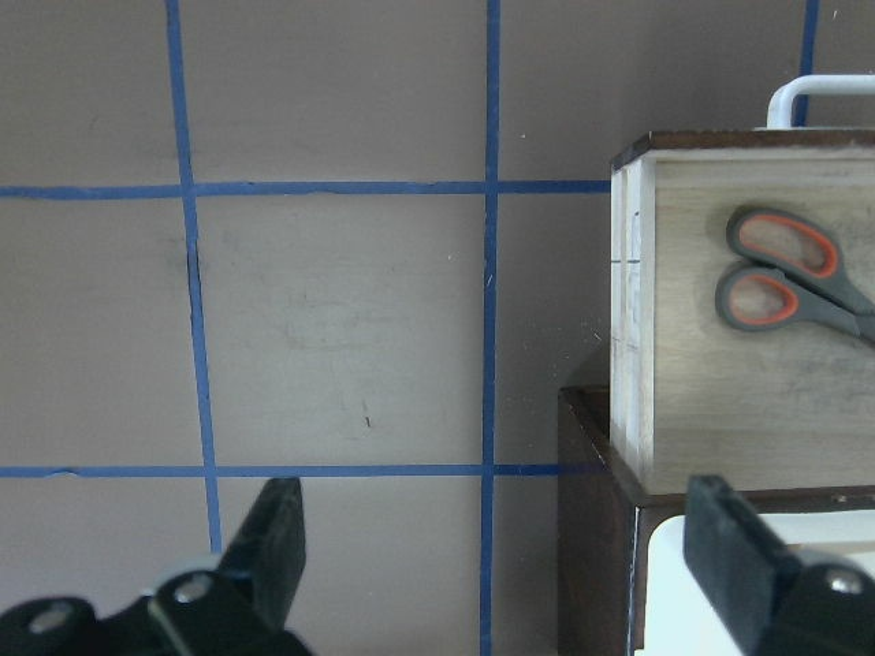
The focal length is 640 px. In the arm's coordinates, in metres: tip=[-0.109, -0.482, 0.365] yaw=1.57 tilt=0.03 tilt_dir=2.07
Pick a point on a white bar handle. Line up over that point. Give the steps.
White bar handle: pixel (825, 85)
Where the gripper would land: (462, 288)
Offset right in the image ~ 0.201 m
Offset up in the image ~ 0.129 m
Image right, in the arm's axes = (cos(yaw), sin(yaw)) = (cos(1.57), sin(1.57)) = (0.001, 1.000)
Image up, in the arm's axes = (-sin(yaw), cos(yaw)) = (-1.000, 0.001)
Move = offset right * image right + offset up * image up = 0.201 * (0.001, 1.000) + 0.129 * (-1.000, 0.001) = (-0.129, 0.201) m
Goal = tip + move = (-0.109, -0.482) + (-0.129, 0.201) = (-0.238, -0.281) m
Distance to move = sqrt((-0.129)**2 + 0.201**2) = 0.239 m
Lined up to begin with (within 0.02 m)? 0.239 >= 0.02, so no
